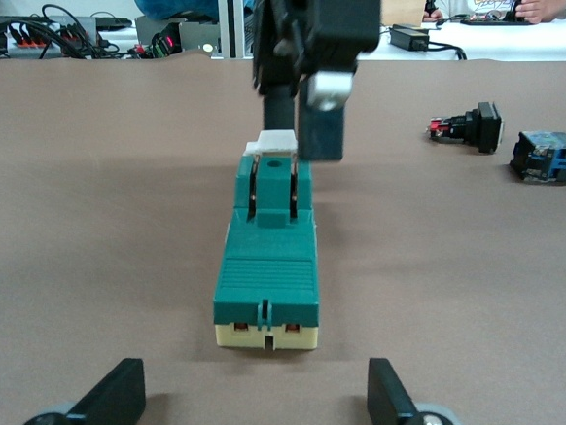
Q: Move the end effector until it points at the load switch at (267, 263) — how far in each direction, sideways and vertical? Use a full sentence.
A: In the wrist camera view, aligning the jaws with the load switch at (267, 263) takes a move of 0.2 inches right and 2.0 inches up.
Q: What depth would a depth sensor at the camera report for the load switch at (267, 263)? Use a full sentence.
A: Measured from the camera, the load switch at (267, 263) is 6.6 inches away.
